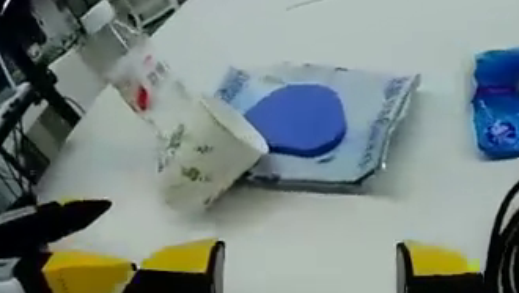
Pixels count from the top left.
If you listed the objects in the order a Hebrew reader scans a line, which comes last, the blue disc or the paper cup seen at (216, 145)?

the paper cup

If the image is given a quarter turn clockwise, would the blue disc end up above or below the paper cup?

below

